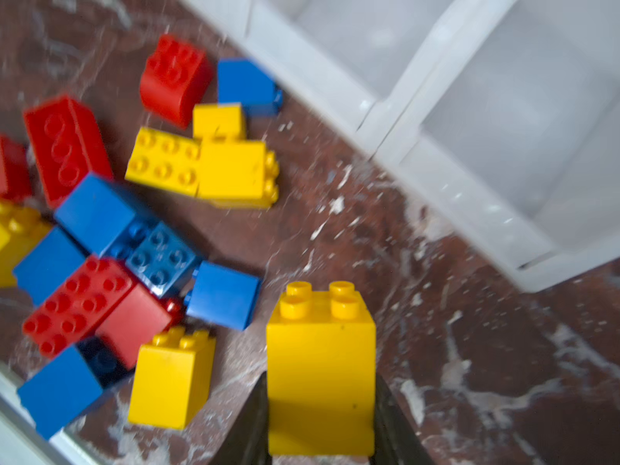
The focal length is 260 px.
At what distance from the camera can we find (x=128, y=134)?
0.651 feet

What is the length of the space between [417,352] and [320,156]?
14.4 centimetres

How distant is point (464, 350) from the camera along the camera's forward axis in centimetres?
17.5

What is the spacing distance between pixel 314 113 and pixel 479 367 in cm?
20.3

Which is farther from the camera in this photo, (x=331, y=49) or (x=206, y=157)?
(x=331, y=49)

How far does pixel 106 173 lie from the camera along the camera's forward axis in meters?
0.183

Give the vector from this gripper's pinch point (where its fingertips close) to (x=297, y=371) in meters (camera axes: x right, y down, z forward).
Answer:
(-0.005, -0.013, -0.018)

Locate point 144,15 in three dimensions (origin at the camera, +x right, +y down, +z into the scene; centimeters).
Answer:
(-12.7, -15.7, 20.7)

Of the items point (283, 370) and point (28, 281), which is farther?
point (28, 281)

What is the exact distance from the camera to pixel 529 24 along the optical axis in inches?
7.59

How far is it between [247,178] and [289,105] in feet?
0.239

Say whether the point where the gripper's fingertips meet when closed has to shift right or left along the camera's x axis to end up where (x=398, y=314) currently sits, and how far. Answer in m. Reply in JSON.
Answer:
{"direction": "right", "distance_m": 0.060}

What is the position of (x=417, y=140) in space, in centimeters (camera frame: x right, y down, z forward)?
(5.9, -4.7, 14.3)

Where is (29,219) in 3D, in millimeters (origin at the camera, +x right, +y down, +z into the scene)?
(-186, -8, 180)

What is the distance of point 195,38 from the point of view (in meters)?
0.204

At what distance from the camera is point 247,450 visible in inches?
2.42

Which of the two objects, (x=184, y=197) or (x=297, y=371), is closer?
(x=297, y=371)

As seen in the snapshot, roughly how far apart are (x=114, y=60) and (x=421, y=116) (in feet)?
0.748

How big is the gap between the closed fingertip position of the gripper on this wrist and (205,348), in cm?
9.8

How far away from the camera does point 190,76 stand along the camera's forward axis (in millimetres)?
180

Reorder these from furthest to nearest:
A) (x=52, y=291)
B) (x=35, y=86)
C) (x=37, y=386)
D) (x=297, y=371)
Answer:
(x=35, y=86) → (x=52, y=291) → (x=37, y=386) → (x=297, y=371)

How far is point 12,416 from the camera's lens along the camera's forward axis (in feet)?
0.588

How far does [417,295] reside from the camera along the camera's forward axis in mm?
180

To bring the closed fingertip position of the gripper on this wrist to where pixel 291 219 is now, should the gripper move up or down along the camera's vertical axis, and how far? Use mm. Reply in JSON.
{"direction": "up", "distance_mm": 59}

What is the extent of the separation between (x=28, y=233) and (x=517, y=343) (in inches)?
12.94

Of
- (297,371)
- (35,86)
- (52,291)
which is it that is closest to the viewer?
(297,371)

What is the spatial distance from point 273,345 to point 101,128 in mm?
216
